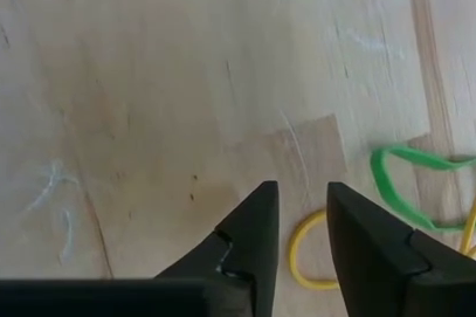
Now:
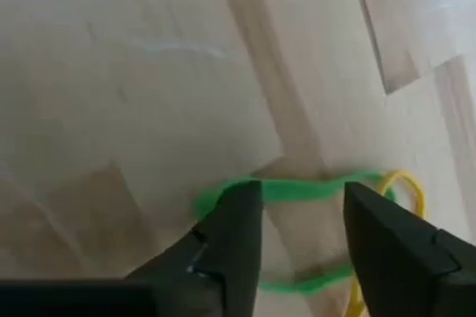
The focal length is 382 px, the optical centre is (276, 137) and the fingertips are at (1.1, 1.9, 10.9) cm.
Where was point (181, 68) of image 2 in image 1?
[380, 62]
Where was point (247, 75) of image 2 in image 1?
[416, 74]
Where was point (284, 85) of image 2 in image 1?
[437, 87]
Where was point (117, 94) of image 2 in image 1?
[343, 71]
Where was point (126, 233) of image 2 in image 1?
[332, 164]
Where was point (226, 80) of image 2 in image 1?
[404, 75]
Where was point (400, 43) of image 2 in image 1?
out of view
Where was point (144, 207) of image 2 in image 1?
[345, 150]
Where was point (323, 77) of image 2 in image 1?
[462, 84]
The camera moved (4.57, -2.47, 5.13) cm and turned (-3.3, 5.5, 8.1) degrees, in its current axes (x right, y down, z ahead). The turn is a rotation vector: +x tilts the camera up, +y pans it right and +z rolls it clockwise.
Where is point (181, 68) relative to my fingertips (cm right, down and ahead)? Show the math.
Same point in image 1: (380, 62)
Lens distortion: small
Corrected for the turn = (380, 62) rotated by (3.3, -5.5, -8.1) degrees = (330, 29)
Shift in x = 330 - 181 = 149 px
Pixels from centre = 330 - 276 = 54 px
Depth = (focal length * move right - pixels from centre * move ahead) / shift = (382 * 4.57 - 54 * 5.13) / 149 = (1745.74 - 277.02) / 149 = 1468.72 / 149 = 9.9 cm
Right of the camera = (x - centre x) * depth / focal length = (181 - 276) * 9.9 / 382 = -2.5 cm
Down from the camera = (y - centre y) * depth / focal length = (68 - 137) * 9.9 / 382 = -1.8 cm
Offset = (right, down, depth) - fingertips = (-2.5, -1.8, 9.9) - (1.1, 1.9, 10.9) = (-3.6, -3.7, -1.0) cm
Between the fingers? no
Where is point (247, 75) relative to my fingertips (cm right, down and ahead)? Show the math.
Same point in image 1: (416, 74)
Lens distortion: small
Corrected for the turn = (416, 74) rotated by (3.3, -5.5, -8.1) degrees = (366, 37)
Shift in x = 366 - 247 = 119 px
Pixels from centre = 366 - 276 = 90 px
Depth = (focal length * move right - pixels from centre * move ahead) / shift = (382 * 4.57 - 90 * 5.13) / 119 = (1745.74 - 461.7) / 119 = 1284.04 / 119 = 10.8 cm
Right of the camera = (x - centre x) * depth / focal length = (247 - 276) * 10.8 / 382 = -0.8 cm
Down from the camera = (y - centre y) * depth / focal length = (75 - 137) * 10.8 / 382 = -1.8 cm
Offset = (right, down, depth) - fingertips = (-0.8, -1.8, 10.8) - (1.1, 1.9, 10.9) = (-1.9, -3.7, -0.1) cm
Between the fingers? no
